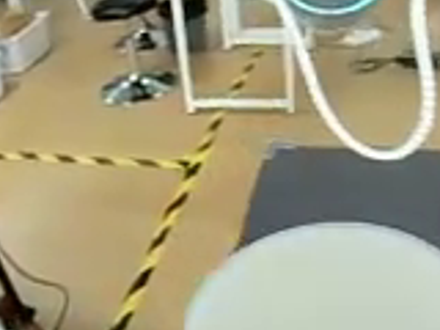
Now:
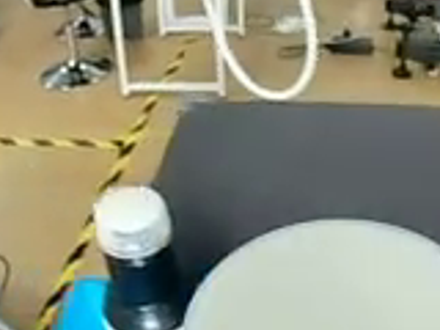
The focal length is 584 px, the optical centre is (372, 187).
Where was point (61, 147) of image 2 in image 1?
[123, 165]
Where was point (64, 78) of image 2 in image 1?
[125, 93]
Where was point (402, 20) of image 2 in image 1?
out of view
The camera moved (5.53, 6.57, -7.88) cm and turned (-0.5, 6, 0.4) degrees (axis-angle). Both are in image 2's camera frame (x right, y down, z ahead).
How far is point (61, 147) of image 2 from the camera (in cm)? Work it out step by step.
Match in image 1: (123, 165)
Lens distortion: too large to triangulate
Estimated depth ≈ 201.0 cm
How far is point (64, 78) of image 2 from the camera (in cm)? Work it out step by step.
Match in image 1: (125, 93)
Lens distortion: too large to triangulate
Estimated depth ≈ 242.6 cm
